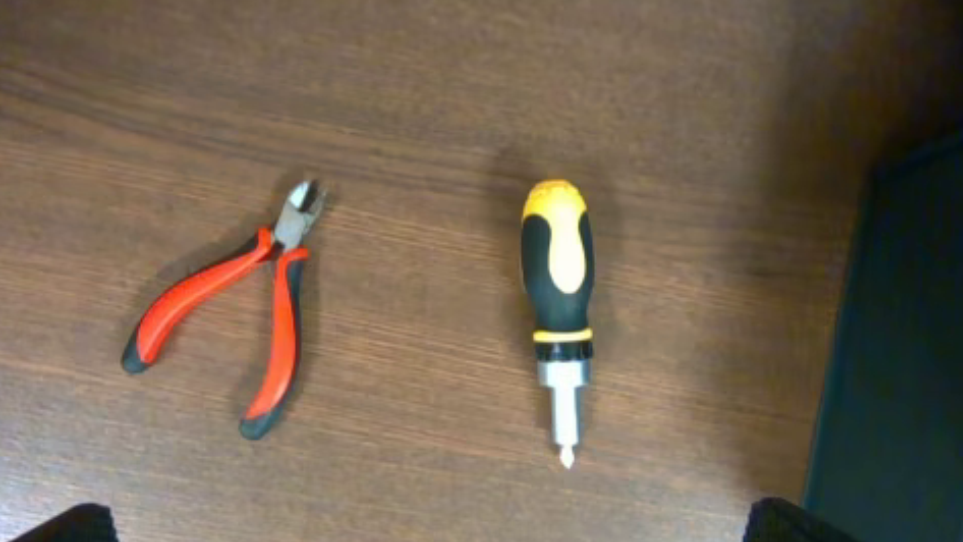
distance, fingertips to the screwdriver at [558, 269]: 184 millimeters
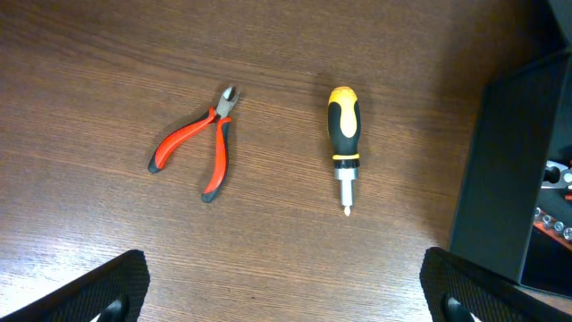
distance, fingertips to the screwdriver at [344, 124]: 183 millimeters
